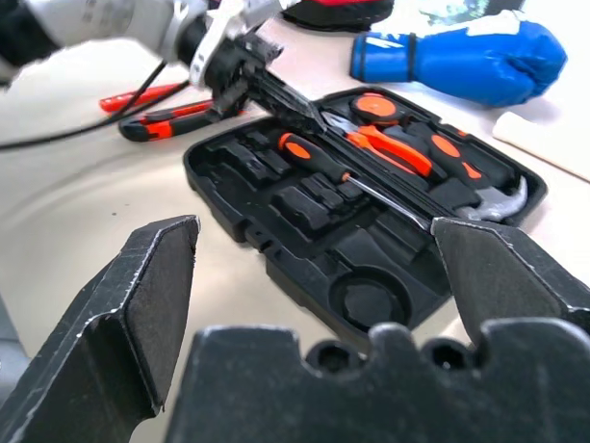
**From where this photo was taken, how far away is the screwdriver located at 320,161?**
roughly 12.9 inches

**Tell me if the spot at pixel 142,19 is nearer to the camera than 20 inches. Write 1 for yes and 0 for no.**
1

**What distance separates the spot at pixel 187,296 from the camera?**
roughly 3.6 inches

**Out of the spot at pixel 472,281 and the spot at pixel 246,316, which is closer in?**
the spot at pixel 472,281

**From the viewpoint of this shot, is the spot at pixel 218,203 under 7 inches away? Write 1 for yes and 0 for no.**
0

